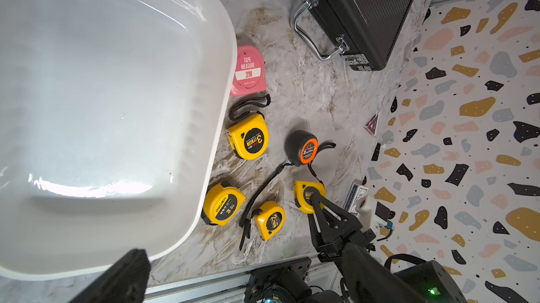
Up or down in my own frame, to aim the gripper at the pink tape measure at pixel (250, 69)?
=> up
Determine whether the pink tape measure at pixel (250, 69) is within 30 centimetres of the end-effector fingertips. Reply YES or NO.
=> YES
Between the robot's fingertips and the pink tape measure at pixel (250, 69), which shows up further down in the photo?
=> the robot's fingertips
